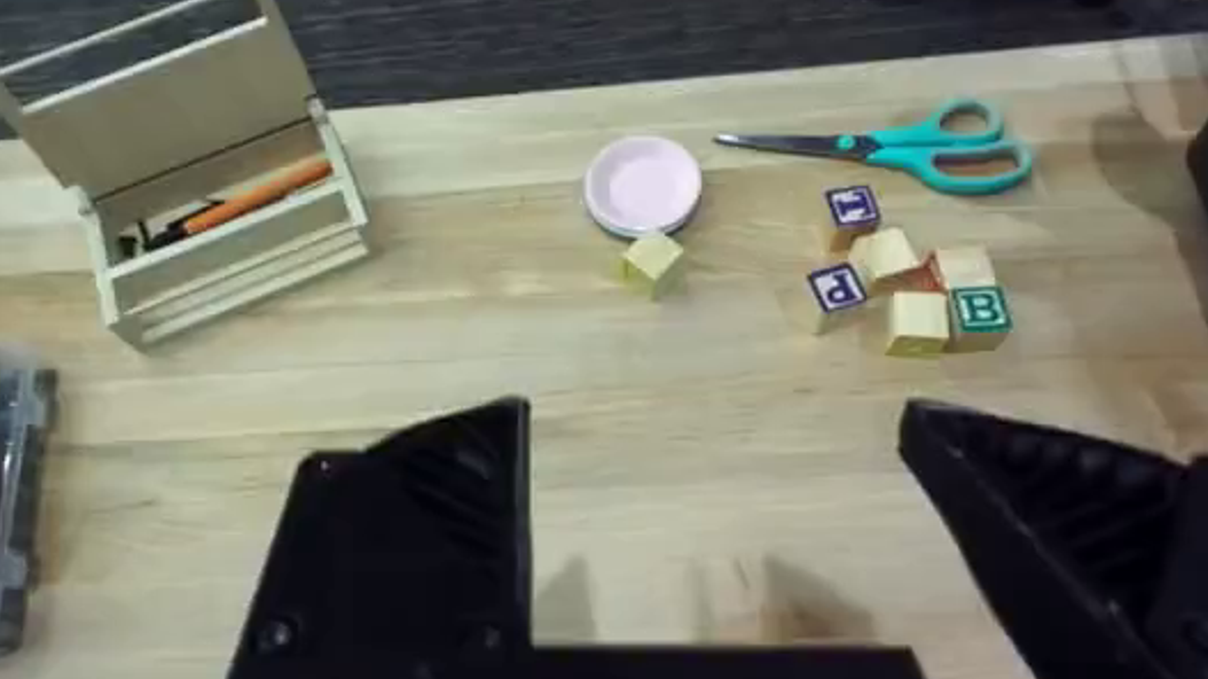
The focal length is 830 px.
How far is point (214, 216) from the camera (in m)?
0.62
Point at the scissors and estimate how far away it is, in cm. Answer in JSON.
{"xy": [927, 147], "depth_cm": 58.0}
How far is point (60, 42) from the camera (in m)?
2.09
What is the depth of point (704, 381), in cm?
53.5
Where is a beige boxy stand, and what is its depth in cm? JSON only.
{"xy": [193, 122], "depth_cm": 58.5}
